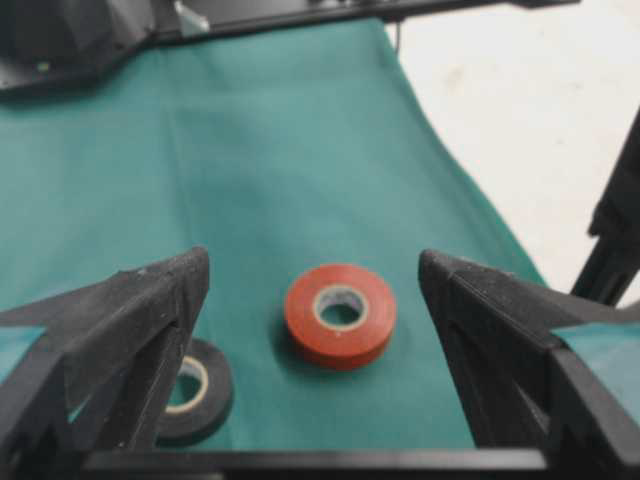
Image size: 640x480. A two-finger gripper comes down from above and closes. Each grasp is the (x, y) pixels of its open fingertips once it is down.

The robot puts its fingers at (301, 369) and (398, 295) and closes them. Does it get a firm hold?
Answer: Yes

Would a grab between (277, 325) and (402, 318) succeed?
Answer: Yes

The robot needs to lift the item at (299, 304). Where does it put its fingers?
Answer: [[274, 312], [406, 325]]

